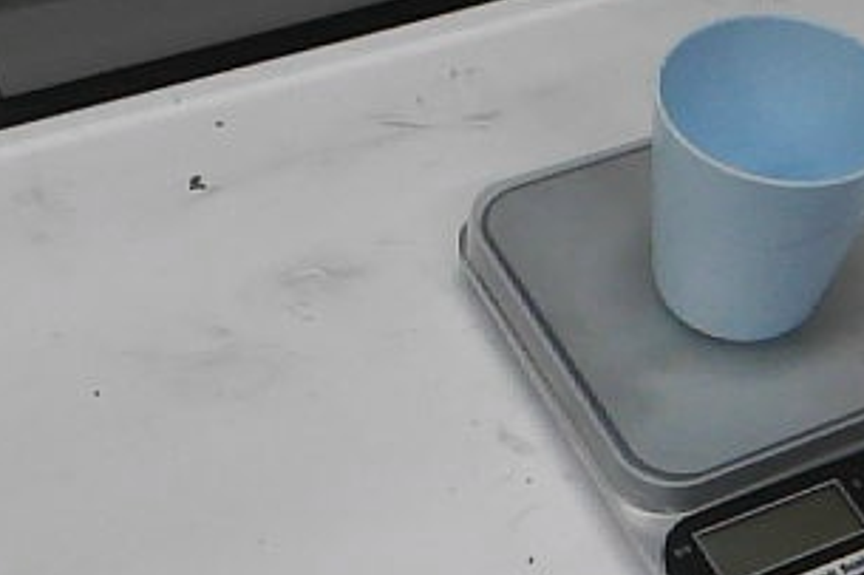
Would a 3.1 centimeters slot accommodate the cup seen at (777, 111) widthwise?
no
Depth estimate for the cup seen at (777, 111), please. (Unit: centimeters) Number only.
45.0
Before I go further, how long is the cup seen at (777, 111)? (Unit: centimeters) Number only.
9.9
